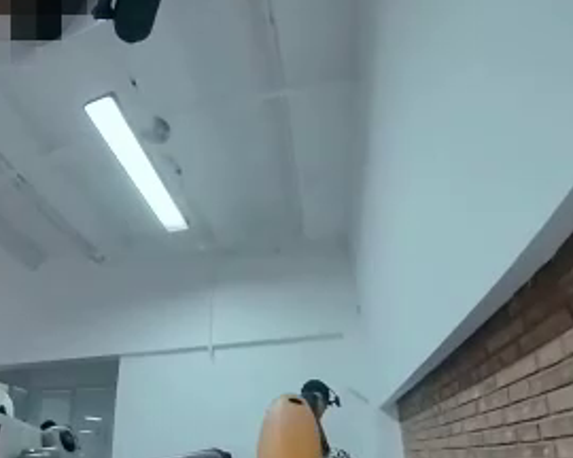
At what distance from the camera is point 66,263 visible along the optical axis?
3.665 meters

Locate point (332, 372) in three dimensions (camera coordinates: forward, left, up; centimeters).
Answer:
(254.9, -40.2, -121.3)

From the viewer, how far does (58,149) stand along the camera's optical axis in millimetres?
2432

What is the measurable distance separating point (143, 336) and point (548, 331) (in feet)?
10.658

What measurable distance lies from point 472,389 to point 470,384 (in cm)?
2.8

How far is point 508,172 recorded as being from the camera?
61.5 centimetres

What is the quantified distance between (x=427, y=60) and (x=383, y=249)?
109.6 cm

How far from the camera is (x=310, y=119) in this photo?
7.684ft

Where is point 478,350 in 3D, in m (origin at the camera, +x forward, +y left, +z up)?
(0.981, -0.690, -0.396)

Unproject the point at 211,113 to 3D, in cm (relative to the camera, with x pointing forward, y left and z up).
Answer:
(233.6, 52.6, 84.0)

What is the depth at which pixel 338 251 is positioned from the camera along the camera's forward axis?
10.860 ft

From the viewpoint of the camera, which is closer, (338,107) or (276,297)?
(338,107)

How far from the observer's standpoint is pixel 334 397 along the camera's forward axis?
184.9 cm

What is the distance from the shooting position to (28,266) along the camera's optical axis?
11.457ft

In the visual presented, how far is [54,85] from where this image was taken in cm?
203.1

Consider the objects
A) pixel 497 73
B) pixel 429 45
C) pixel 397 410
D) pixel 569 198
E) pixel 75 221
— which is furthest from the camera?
pixel 75 221

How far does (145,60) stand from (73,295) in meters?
2.785

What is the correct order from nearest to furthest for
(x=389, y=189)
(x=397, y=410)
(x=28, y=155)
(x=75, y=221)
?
1. (x=389, y=189)
2. (x=397, y=410)
3. (x=28, y=155)
4. (x=75, y=221)

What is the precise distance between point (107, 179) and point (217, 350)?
1864mm

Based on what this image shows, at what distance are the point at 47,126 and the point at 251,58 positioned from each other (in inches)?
64.22

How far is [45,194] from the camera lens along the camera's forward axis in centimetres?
276.1

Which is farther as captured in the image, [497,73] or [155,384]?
[155,384]

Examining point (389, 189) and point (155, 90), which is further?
point (155, 90)
